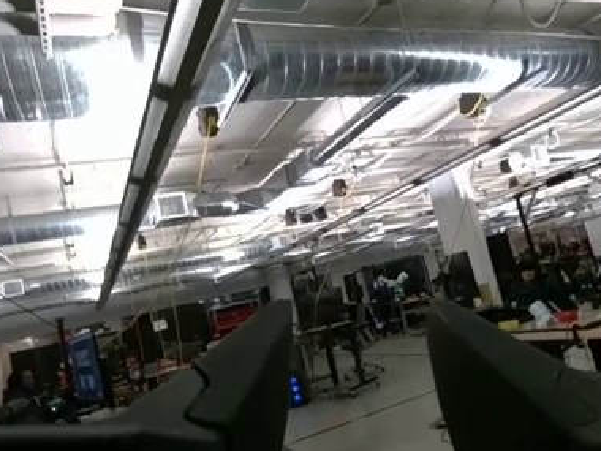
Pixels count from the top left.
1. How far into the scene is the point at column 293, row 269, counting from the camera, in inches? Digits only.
246.3
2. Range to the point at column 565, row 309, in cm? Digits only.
357.6
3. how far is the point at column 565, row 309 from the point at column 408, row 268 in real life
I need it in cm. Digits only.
255.7
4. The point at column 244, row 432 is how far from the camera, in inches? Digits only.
2.6
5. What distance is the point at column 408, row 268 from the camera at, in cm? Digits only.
606.0
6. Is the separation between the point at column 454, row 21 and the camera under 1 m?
nope
